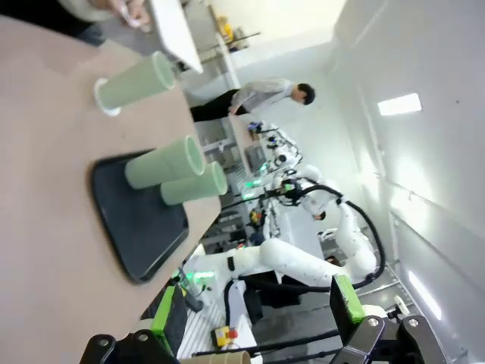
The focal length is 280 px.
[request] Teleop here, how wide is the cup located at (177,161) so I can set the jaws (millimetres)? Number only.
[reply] 71
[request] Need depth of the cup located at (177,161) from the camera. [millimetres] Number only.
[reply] 532
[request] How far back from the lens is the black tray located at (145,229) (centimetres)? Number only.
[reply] 58.7
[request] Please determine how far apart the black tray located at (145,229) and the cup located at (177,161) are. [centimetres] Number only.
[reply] 17.9
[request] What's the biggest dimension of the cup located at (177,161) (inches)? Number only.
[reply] 6.8
